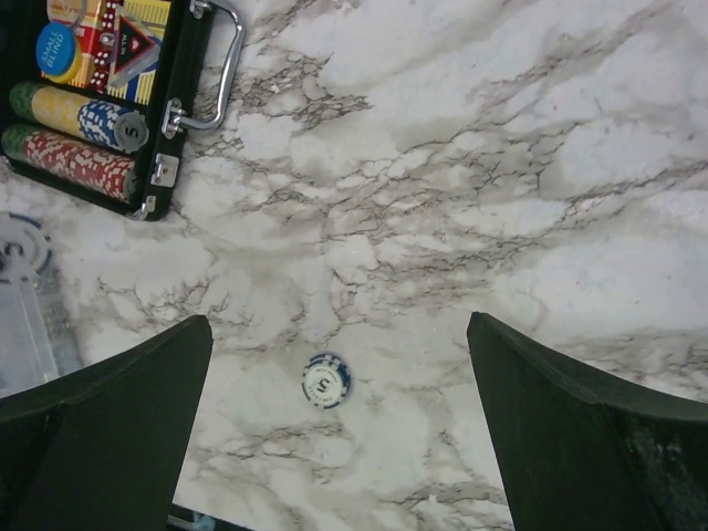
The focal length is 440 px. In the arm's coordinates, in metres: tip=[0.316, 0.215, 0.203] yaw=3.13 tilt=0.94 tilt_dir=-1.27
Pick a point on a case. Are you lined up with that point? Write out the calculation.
Case: at (188, 41)
Where the gripper would land, going straight down: (447, 293)
Gap right in the image ≈ -0.212 m
Gap up in the image ≈ 0.219 m
Image right, in the arm's axes = (cos(yaw), sin(yaw)) = (cos(3.13), sin(3.13)) = (-1.000, 0.012)
Image up, in the arm's axes = (-sin(yaw), cos(yaw)) = (-0.012, -1.000)
Move = gap right × image right + gap up × image up = -0.212 × (-1.000, 0.012) + 0.219 × (-0.012, -1.000) = (0.209, -0.222) m
Goal = tip + move = (0.316, 0.215) + (0.209, -0.222) = (0.525, -0.007) m
Distance to move = √(0.209² + (-0.222)²) = 0.305 m
Lined up (within 0.02 m)? 0.305 ≥ 0.02, so no
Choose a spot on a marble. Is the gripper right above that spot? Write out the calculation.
Marble: at (422, 163)
Where the gripper would land, going straight down: (447, 293)
Gap right in the image ≈ -0.017 m
Gap up in the image ≈ 0.099 m
Image right, in the arm's axes = (cos(yaw), sin(yaw)) = (cos(3.13), sin(3.13)) = (-1.000, 0.012)
Image up, in the arm's axes = (-sin(yaw), cos(yaw)) = (-0.012, -1.000)
Move = gap right × image right + gap up × image up = -0.017 × (-1.000, 0.012) + 0.099 × (-0.012, -1.000) = (0.016, -0.099) m
Goal = tip + move = (0.316, 0.215) + (0.016, -0.099) = (0.332, 0.116) m
Distance to move = √(0.016² + (-0.099)²) = 0.100 m
Lined up (within 0.02 m)? 0.100 ≥ 0.02, so no
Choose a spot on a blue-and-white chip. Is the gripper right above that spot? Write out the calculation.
Blue-and-white chip: at (325, 375)
Where the gripper would land, going straight down: (447, 293)
Gap right in the image ≈ -0.098 m
Gap up in the image ≈ -0.067 m
Image right, in the arm's axes = (cos(yaw), sin(yaw)) = (cos(3.13), sin(3.13)) = (-1.000, 0.012)
Image up, in the arm's axes = (-sin(yaw), cos(yaw)) = (-0.012, -1.000)
Move = gap right × image right + gap up × image up = -0.098 × (-1.000, 0.012) + (-0.067) × (-0.012, -1.000) = (0.099, 0.066) m
Goal = tip + move = (0.316, 0.215) + (0.099, 0.066) = (0.415, 0.281) m
Distance to move = √(0.099² + 0.066²) = 0.119 m
Lined up (within 0.02 m)? 0.119 ≥ 0.02, so no
